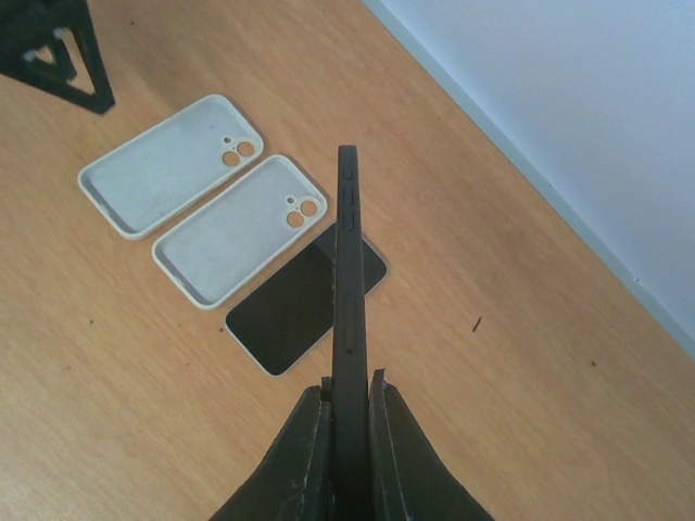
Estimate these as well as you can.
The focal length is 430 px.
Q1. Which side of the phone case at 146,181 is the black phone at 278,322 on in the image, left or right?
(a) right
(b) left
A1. a

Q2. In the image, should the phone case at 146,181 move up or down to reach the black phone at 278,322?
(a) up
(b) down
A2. b

